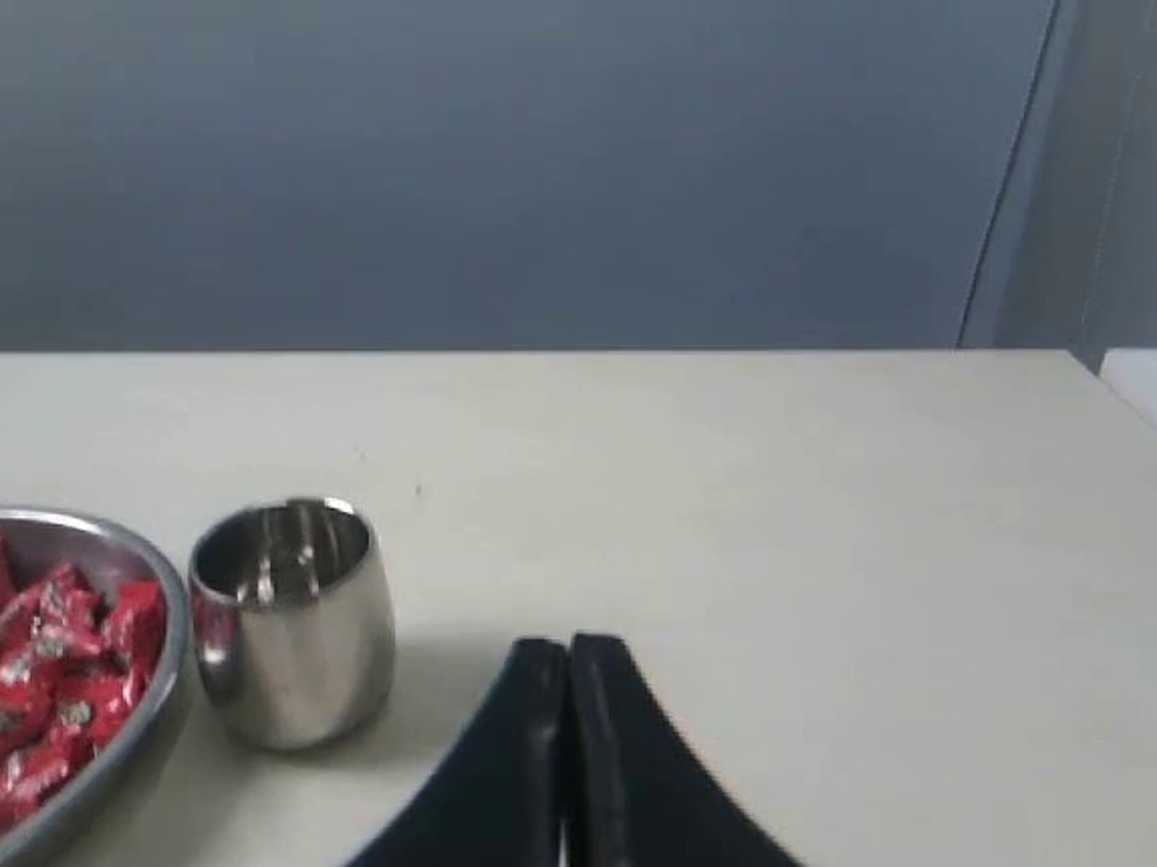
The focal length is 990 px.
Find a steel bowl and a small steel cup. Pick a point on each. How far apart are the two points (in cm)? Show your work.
Steel bowl: at (41, 535), depth: about 45.8 cm
Small steel cup: at (291, 605), depth: about 34.4 cm
Offset across the image: about 14.6 cm
Depth offset = 45.8 - 34.4 = 11.4 cm
Straight-line distance = sqrt(offset across the image^2 + depth offset^2) = sqrt(14.6^2 + 11.4^2) = 18.5 cm
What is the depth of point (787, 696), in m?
0.42
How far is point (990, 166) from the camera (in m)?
0.93
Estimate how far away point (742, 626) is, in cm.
45.4
